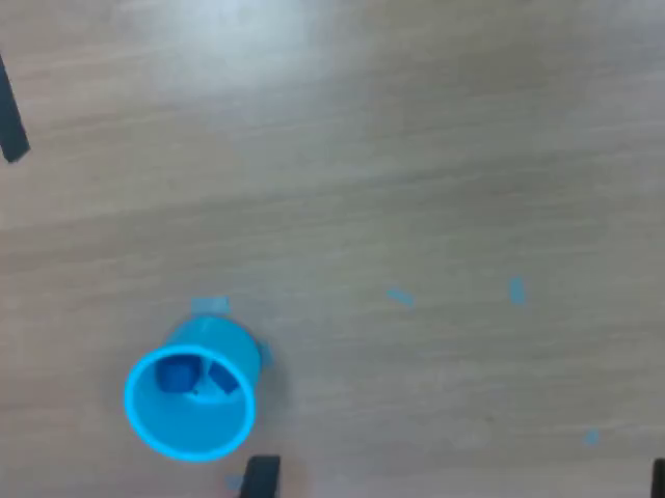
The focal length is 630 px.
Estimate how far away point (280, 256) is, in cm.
51.6
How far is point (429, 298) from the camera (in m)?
0.52
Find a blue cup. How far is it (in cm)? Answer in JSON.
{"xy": [200, 424], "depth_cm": 53.2}
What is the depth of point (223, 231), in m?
0.51
